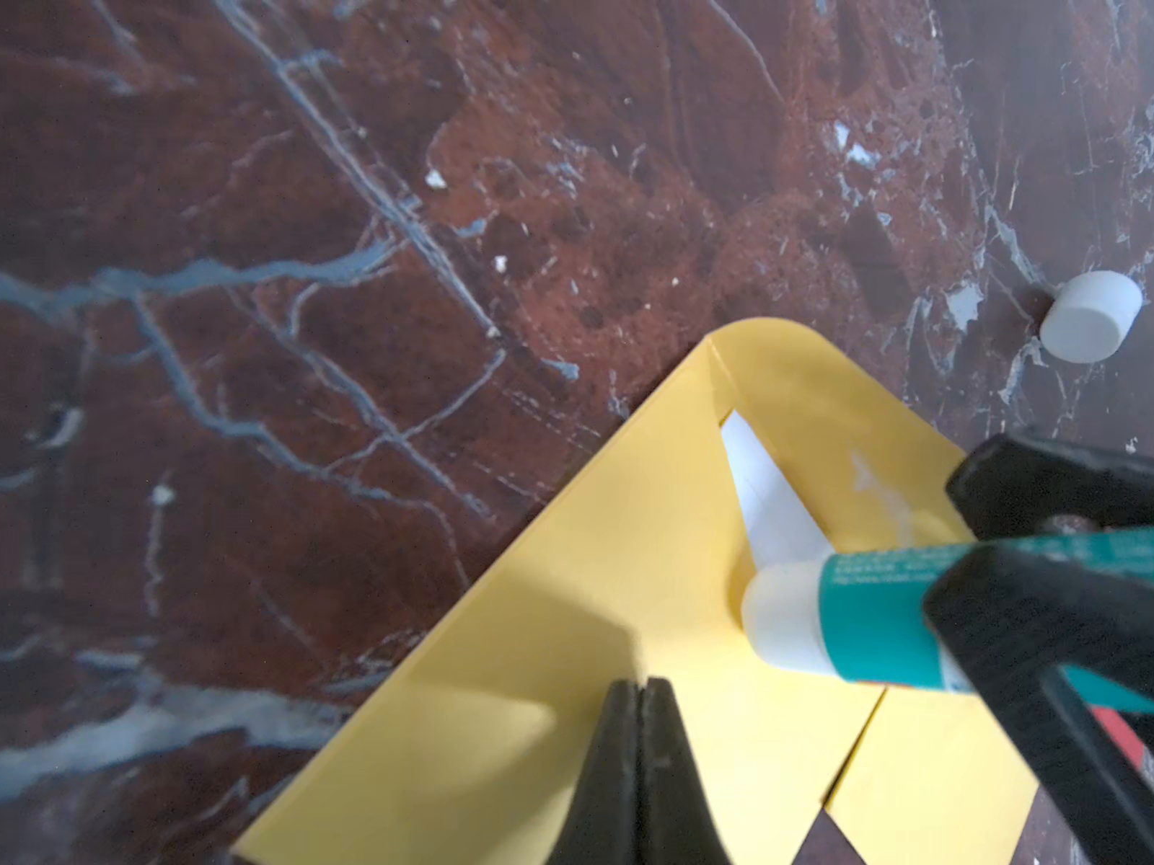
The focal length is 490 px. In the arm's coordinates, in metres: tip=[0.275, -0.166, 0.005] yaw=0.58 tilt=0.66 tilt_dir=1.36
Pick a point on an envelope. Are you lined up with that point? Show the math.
Envelope: at (586, 599)
Going straight down, the gripper lands at: (626, 691)
Offset right in the image: about -0.009 m
Offset up in the image: about 0.020 m
Image right, in the arm's axes = (cos(yaw), sin(yaw)) = (cos(0.58), sin(0.58)) = (0.836, 0.548)
Image up, in the arm's axes = (-sin(yaw), cos(yaw)) = (-0.548, 0.836)
Move = offset right * image right + offset up * image up = -0.009 * (0.836, 0.548) + 0.020 * (-0.548, 0.836) = (-0.018, 0.012) m
Goal = tip + move = (0.275, -0.166) + (-0.018, 0.012) = (0.257, -0.154) m
Distance to move = sqrt((-0.018)^2 + 0.012^2) = 0.022 m
Lined up (within 0.02 m)? 0.022 >= 0.02, so no
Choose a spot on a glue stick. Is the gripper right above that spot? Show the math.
Glue stick: at (848, 622)
Going straight down, the gripper lands at: (626, 691)
Offset right in the image: about 0.030 m
Offset up in the image: about 0.017 m
Image right, in the arm's axes = (cos(yaw), sin(yaw)) = (cos(0.58), sin(0.58)) = (0.836, 0.548)
Image up, in the arm's axes = (-sin(yaw), cos(yaw)) = (-0.548, 0.836)
Move = offset right * image right + offset up * image up = 0.030 * (0.836, 0.548) + 0.017 * (-0.548, 0.836) = (0.016, 0.031) m
Goal = tip + move = (0.275, -0.166) + (0.016, 0.031) = (0.291, -0.135) m
Distance to move = sqrt(0.016^2 + 0.031^2) = 0.035 m
Lined up (within 0.02 m)? 0.035 >= 0.02, so no
